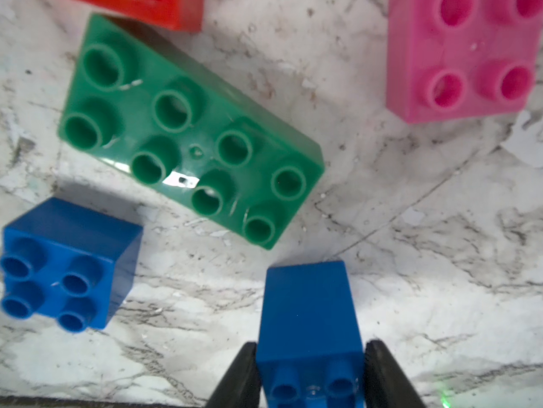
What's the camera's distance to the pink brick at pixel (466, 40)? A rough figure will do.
6 cm
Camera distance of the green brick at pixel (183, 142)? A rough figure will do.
8 cm
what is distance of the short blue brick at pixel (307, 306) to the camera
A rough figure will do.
10 cm
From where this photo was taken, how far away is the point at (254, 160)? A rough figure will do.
8 cm
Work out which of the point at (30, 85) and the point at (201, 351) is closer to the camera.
The point at (30, 85)
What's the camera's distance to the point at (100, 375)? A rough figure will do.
15 cm
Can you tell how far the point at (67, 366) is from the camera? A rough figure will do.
15 cm
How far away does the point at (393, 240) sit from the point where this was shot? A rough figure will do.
11 cm
